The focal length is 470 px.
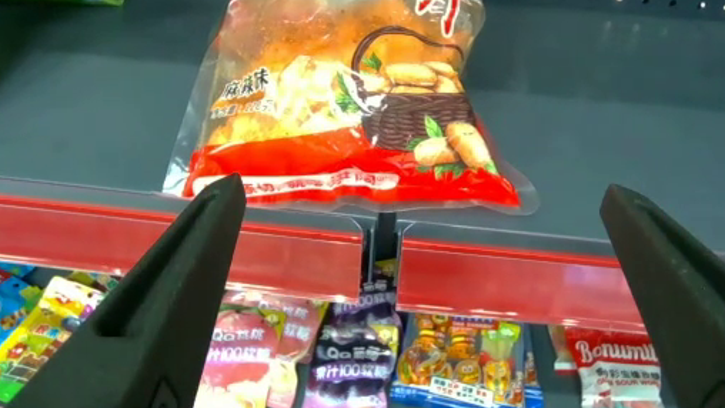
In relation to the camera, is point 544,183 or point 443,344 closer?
point 544,183

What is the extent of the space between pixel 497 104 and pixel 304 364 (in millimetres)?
444

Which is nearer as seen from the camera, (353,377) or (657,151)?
(657,151)

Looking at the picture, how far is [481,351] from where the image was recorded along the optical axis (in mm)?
591

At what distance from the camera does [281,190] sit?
0.851 ft

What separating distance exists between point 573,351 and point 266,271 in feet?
1.610

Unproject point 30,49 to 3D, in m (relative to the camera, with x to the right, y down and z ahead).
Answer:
(-0.261, -0.122, 0.383)

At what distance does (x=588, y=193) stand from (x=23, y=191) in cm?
32.8

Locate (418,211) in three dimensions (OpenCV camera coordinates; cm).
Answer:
(3.1, 0.4, 25.1)

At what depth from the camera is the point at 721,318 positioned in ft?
0.249

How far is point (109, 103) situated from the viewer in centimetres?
33.9

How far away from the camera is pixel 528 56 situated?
14.59 inches

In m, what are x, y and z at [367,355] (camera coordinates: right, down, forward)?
(0.007, 0.200, 0.607)

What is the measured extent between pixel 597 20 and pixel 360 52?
0.290 m

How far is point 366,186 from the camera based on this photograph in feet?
0.833

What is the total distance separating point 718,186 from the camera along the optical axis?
0.269m

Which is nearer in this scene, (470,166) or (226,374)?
(470,166)

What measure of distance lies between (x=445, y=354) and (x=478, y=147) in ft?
1.366

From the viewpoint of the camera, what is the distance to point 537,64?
1.183 ft

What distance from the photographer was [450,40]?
0.857ft

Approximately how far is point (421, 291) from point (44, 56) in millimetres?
345
